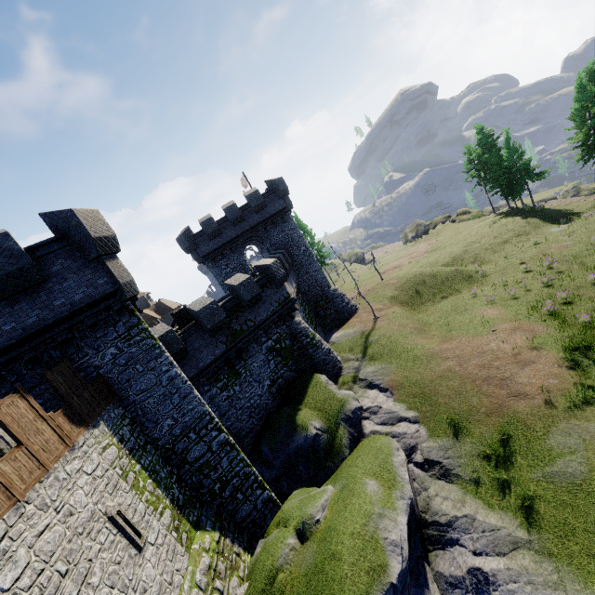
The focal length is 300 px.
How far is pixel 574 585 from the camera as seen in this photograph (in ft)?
26.1

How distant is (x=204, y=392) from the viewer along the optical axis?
720 inches

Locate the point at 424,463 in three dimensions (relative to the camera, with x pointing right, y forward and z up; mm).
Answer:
(5965, 13984, -7801)

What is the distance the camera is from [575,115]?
113 ft

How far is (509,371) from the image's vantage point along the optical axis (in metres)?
14.8

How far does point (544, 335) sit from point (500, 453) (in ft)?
26.4

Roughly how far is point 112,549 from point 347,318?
1004 inches

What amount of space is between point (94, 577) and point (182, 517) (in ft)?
13.8

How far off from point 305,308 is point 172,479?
62.9 feet

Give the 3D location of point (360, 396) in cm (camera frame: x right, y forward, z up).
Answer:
(408, 1936, -644)

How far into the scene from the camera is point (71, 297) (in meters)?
10.6

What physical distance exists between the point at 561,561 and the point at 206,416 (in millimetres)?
12673

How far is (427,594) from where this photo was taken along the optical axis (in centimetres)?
1034

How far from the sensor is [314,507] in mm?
12172

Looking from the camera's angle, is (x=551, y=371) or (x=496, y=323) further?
(x=496, y=323)

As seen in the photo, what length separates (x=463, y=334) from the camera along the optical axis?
789 inches

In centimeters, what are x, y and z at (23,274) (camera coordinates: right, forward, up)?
(-892, 969, 74)

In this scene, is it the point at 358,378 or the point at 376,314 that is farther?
the point at 376,314

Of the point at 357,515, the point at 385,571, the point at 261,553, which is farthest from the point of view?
the point at 261,553

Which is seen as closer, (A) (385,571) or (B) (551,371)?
(A) (385,571)

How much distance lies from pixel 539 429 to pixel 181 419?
569 inches

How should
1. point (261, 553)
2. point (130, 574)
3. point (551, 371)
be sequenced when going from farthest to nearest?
point (551, 371)
point (261, 553)
point (130, 574)

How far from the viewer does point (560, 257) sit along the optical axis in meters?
24.4
